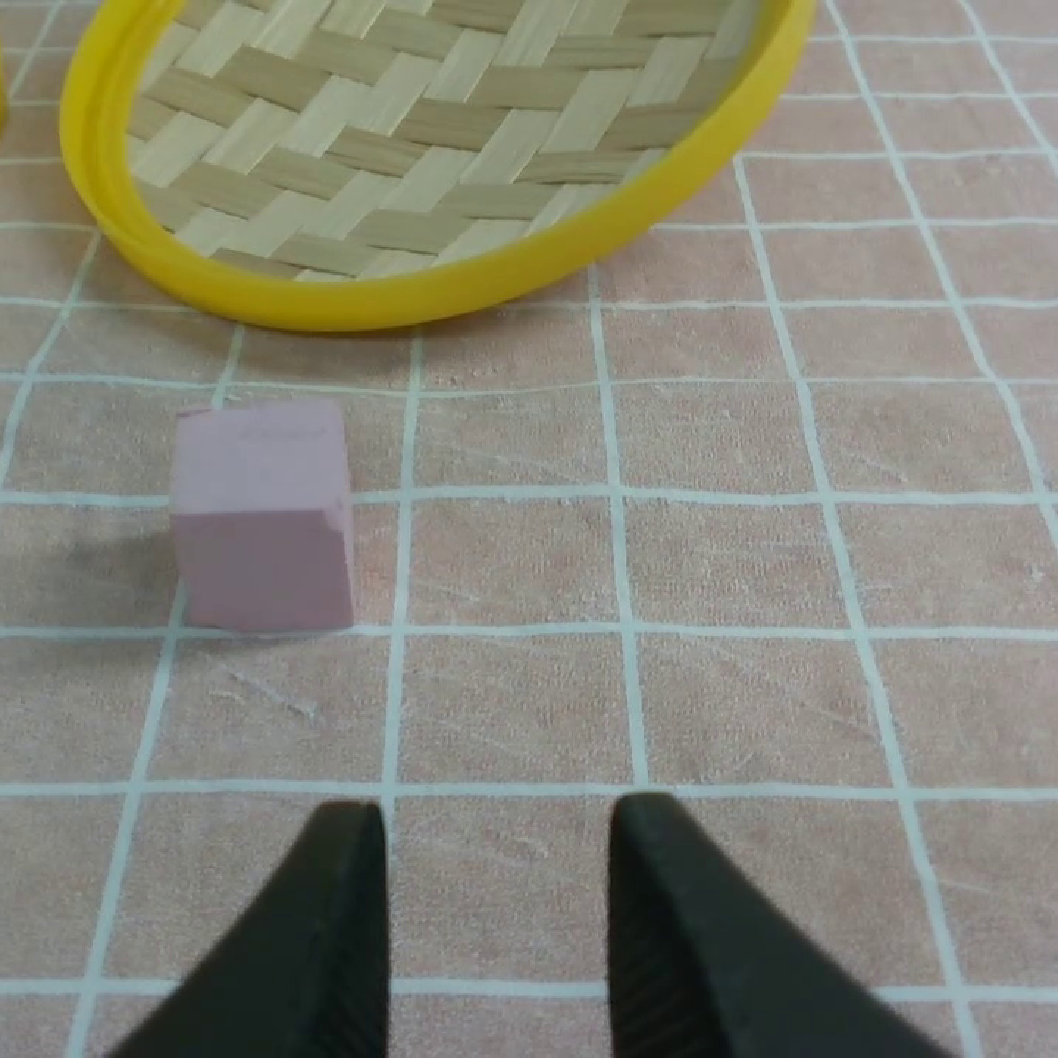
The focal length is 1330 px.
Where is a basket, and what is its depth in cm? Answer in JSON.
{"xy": [357, 163], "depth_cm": 40.1}
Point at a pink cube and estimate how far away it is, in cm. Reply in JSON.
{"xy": [259, 453], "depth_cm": 27.1}
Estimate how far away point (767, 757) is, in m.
0.26
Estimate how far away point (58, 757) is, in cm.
26.4
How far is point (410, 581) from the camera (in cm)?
29.4
